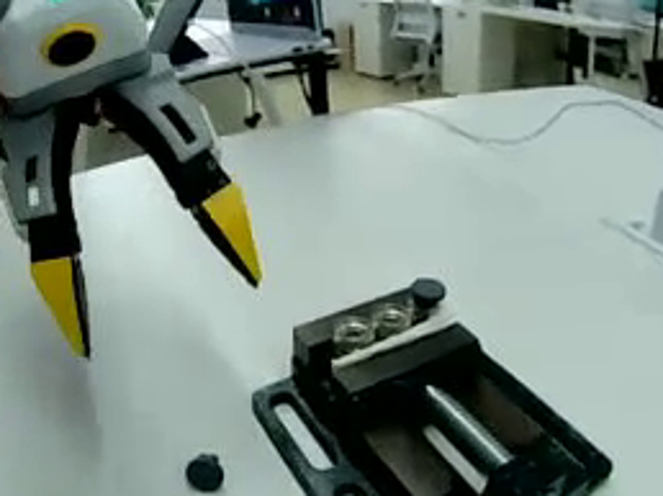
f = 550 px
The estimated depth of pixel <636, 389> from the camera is 28.7 centimetres.
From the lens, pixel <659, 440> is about 25.1 centimetres away.
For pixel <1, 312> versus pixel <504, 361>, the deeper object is pixel <1, 312>.
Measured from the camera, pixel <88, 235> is 48.6 centimetres away.
